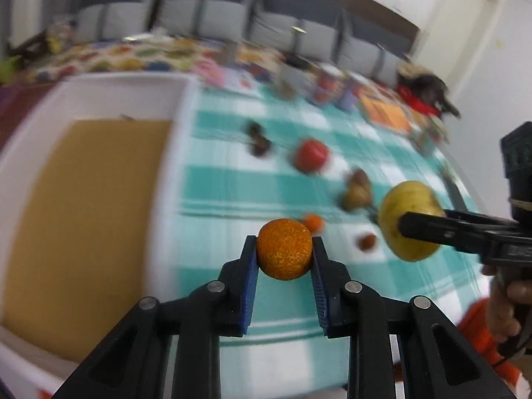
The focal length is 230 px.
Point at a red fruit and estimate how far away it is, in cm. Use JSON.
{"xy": [310, 157], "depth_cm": 40.2}
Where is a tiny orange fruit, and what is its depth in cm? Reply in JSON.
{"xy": [314, 222], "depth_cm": 33.5}
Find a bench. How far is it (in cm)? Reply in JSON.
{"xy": [226, 366], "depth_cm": 19.0}
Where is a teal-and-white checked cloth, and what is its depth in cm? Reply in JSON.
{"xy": [285, 176], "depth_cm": 41.2}
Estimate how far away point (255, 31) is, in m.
1.128
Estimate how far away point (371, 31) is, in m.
1.221
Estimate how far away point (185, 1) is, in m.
0.887
